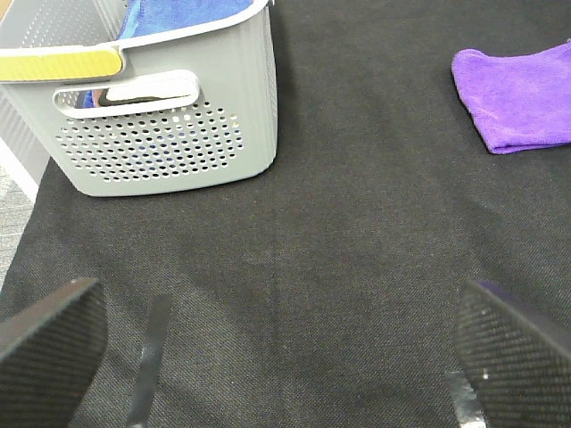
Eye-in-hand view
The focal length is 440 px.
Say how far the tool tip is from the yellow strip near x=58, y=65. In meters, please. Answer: about 0.294 m
